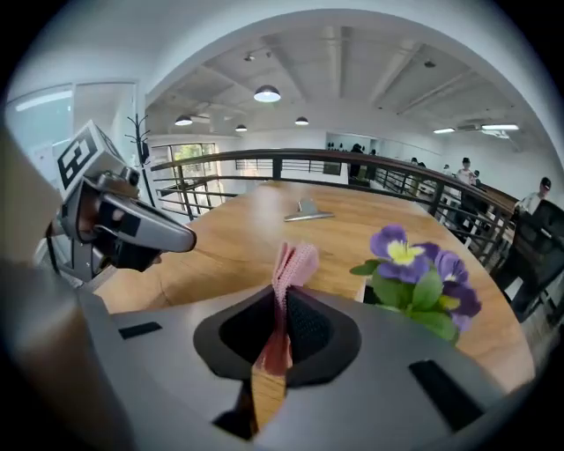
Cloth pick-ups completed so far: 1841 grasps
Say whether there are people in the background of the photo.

Yes, there are people in the background on the right.

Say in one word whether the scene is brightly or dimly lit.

Brightly

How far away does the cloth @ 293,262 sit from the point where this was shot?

That's 4.0 inches.

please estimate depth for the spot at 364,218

Approximately 16.3 inches.

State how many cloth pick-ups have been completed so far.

1841 grasps

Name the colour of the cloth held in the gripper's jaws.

Pink

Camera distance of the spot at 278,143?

It's about 203.3 inches away.

